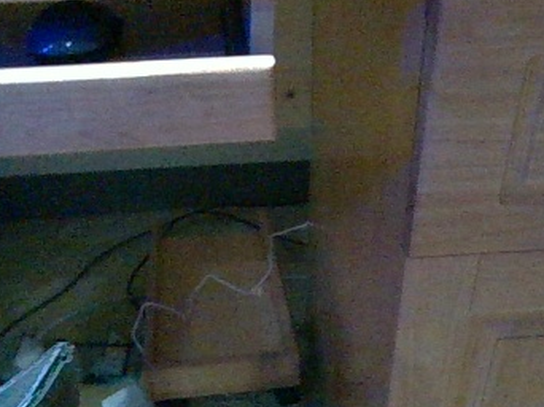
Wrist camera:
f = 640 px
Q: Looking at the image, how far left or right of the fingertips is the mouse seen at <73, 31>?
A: Left 134 mm
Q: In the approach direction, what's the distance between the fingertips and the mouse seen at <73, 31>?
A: Approx. 313 mm
